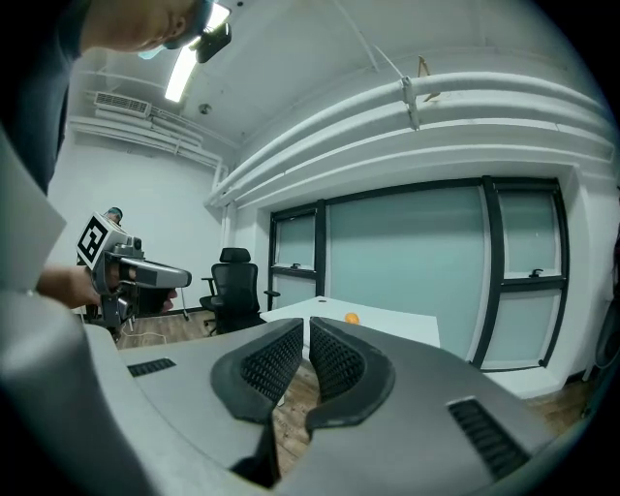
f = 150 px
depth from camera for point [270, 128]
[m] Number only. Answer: 1.87
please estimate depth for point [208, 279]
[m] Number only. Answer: 1.88
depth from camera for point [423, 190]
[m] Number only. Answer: 1.08
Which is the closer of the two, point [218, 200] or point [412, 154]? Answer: point [412, 154]
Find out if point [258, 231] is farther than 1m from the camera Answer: Yes
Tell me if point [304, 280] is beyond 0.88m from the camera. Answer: Yes
